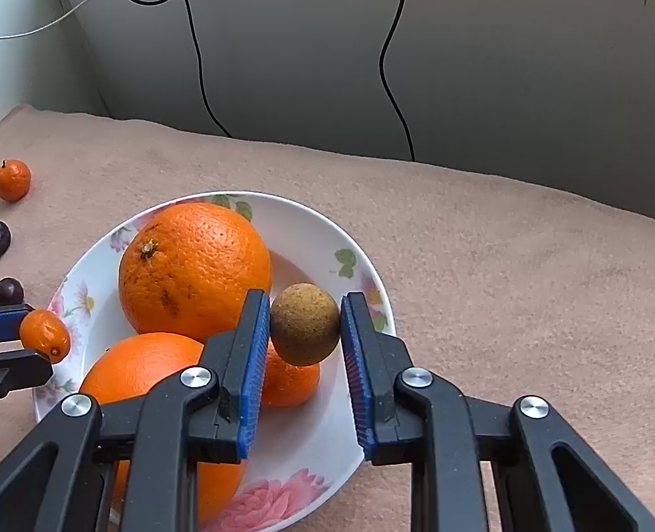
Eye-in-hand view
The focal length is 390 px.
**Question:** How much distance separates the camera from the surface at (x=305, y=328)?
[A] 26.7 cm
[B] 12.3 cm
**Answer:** [B] 12.3 cm

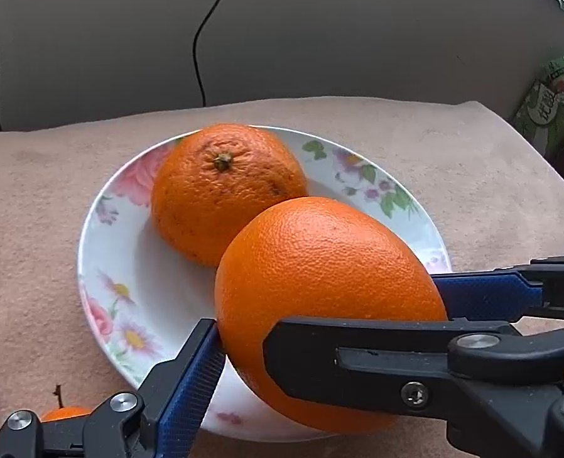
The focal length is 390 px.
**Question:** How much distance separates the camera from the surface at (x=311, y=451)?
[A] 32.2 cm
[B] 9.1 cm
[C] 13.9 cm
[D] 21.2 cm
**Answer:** [C] 13.9 cm

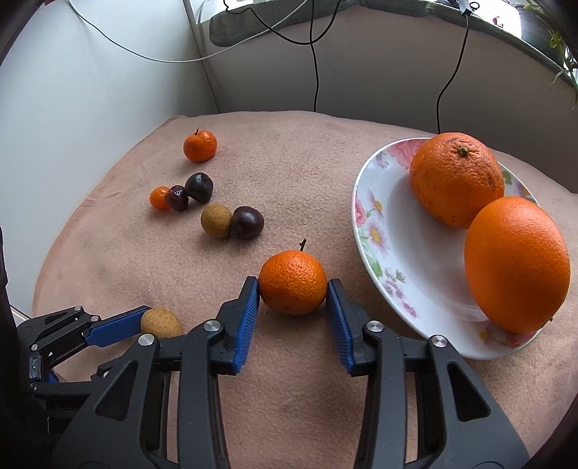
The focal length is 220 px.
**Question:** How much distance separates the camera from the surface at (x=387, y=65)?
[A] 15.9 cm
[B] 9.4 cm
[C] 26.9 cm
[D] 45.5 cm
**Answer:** [C] 26.9 cm

